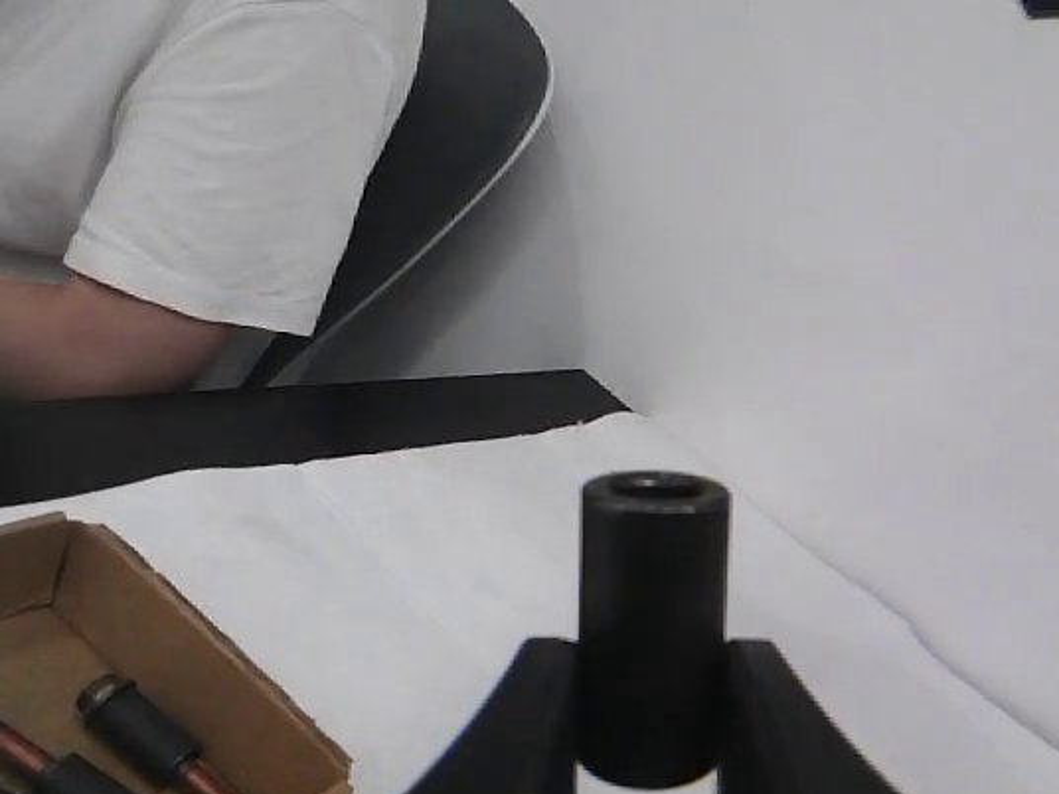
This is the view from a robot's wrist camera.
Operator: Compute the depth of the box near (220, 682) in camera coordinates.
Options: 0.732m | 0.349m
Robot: 0.349m
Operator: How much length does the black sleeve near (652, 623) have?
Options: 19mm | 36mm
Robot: 36mm
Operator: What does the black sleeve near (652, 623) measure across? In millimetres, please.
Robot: 16mm
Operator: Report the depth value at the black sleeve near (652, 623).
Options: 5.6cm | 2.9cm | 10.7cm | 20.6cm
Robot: 10.7cm
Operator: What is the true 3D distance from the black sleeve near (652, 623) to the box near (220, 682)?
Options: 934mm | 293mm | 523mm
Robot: 293mm
